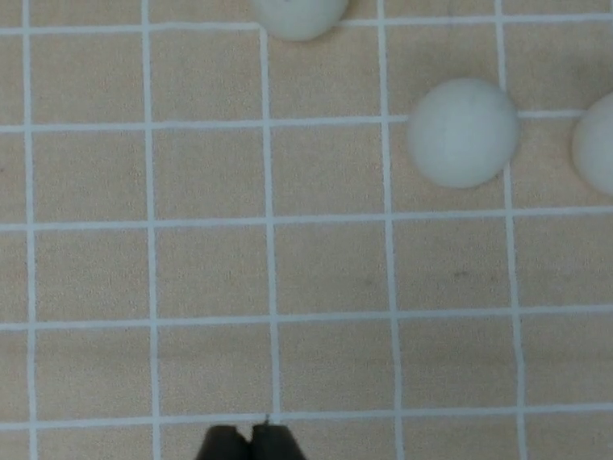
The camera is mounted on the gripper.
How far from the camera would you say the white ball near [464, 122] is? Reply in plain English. The camera sees the white ball near [464, 122] at a depth of 25.6 cm.
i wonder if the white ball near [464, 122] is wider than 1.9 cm yes
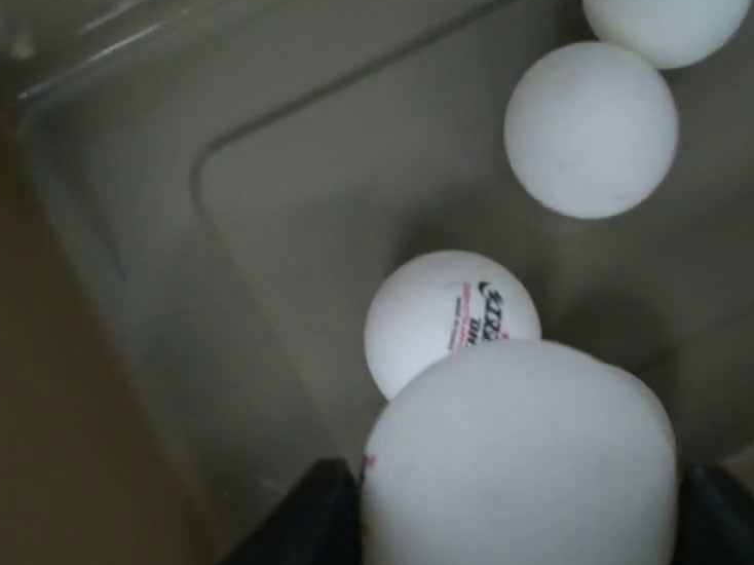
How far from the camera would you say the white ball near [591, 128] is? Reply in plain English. The camera sees the white ball near [591, 128] at a depth of 20.5 cm.
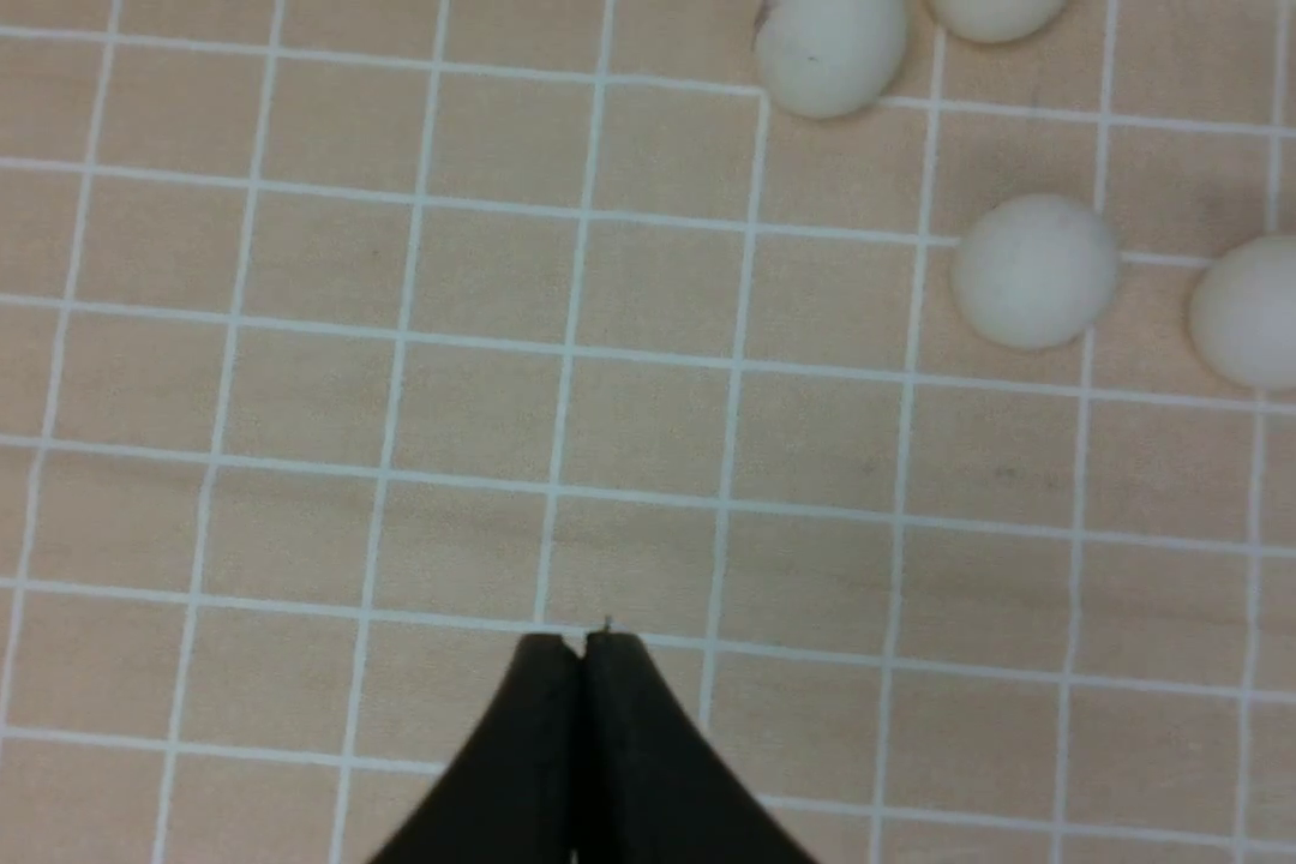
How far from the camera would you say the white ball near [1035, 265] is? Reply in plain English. The camera sees the white ball near [1035, 265] at a depth of 26.7 cm.
